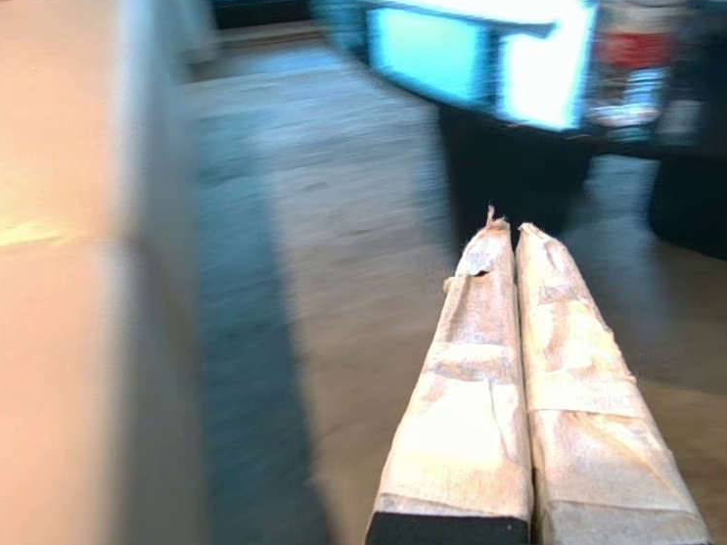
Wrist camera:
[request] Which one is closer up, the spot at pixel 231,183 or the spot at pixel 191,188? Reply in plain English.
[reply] Comparing the spot at pixel 231,183 and the spot at pixel 191,188, the smaller distance from the camera belongs to the spot at pixel 191,188.
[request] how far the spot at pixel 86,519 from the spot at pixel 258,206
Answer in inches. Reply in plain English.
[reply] The spot at pixel 86,519 and the spot at pixel 258,206 are 37.4 inches apart.
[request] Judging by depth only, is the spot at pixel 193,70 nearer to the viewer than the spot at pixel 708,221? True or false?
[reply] false
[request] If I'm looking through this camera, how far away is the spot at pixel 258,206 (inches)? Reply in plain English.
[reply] In camera coordinates, the spot at pixel 258,206 has a depth of 49.9 inches.
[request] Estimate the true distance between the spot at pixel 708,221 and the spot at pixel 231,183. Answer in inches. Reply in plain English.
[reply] A straight line from the spot at pixel 708,221 to the spot at pixel 231,183 would be 36.0 inches long.
